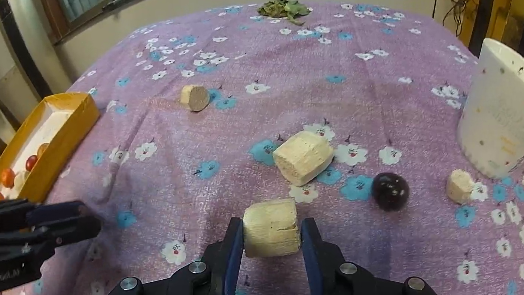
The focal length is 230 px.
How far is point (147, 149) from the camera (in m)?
0.208
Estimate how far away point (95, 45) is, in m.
1.201
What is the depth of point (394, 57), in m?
0.269
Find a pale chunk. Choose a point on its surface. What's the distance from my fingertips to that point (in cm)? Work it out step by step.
Where the fingertips would meet: at (270, 228), depth: about 12.9 cm
Pale chunk: at (271, 233), depth: about 9.6 cm
Ahead = object depth - fingertip depth = 9.6 - 12.9 = -3.3 cm
Right of the fingertips: about 0.0 cm
Down from the fingertips: about -0.7 cm
Straight-line distance = sqrt(ahead^2 + right^2 + down^2) = sqrt((-3.3)^2 + 0.0^2 + (-0.7)^2) = 3.4 cm
